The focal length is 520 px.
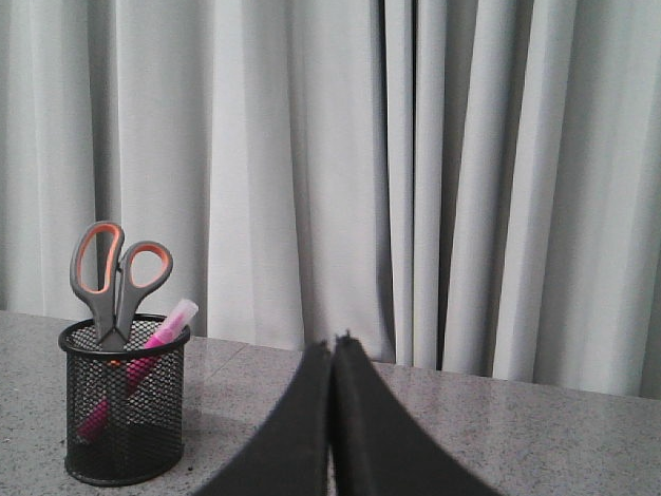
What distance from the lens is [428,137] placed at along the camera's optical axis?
59.8 centimetres

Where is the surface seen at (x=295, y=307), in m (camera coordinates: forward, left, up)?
(0.658, 0.045, -0.076)

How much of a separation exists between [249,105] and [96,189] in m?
0.26

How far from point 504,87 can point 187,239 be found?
0.43 meters

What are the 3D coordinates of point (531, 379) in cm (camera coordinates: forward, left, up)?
(63.2, -24.4, -15.9)

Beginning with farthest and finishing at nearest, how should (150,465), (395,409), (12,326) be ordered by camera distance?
(12,326), (150,465), (395,409)

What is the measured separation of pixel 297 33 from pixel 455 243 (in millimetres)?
320

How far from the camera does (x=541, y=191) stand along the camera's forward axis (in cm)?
58.4

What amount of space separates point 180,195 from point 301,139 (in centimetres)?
17.5

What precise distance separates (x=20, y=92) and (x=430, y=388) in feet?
2.21

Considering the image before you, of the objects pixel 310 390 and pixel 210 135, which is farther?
pixel 210 135

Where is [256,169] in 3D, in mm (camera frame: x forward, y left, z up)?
(625, 90, 95)

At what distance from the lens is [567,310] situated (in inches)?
24.49

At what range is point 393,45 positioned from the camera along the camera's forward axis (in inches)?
23.34

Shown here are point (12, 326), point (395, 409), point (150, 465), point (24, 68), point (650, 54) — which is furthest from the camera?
point (24, 68)

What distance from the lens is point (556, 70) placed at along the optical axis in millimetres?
562

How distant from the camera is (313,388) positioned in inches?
3.53

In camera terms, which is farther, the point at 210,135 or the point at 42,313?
the point at 42,313

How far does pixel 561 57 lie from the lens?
56.1cm

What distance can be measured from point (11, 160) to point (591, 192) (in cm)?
76.8

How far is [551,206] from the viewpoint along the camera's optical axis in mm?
594

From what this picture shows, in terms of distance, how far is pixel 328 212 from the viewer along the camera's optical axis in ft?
2.16

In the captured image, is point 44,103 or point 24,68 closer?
point 44,103
